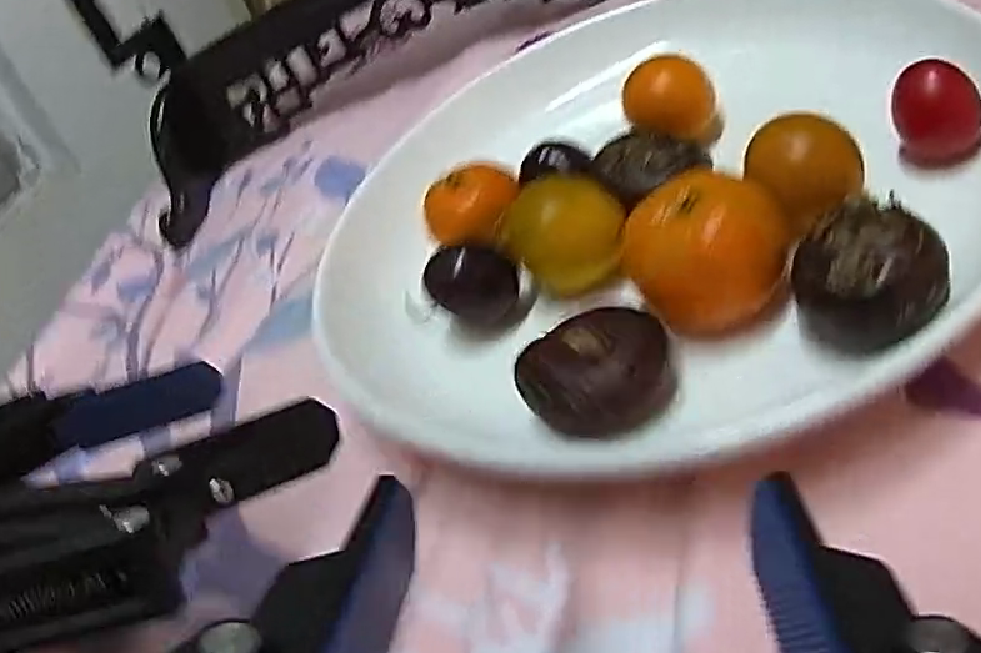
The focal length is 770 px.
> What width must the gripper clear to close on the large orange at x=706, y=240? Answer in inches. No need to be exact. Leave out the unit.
2
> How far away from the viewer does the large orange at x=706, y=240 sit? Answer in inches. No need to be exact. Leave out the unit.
8
